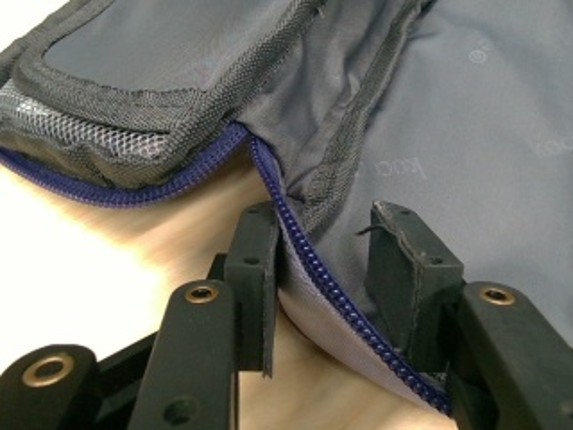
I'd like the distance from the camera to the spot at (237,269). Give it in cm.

It's 7.7 centimeters away.

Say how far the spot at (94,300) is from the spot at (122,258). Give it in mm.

Around 16 millimeters, point to point.

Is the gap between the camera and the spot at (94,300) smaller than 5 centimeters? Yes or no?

no

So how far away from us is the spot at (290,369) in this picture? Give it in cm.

I'd say 10.0 centimeters.

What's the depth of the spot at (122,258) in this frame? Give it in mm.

Around 130 millimeters.

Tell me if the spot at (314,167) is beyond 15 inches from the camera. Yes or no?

no

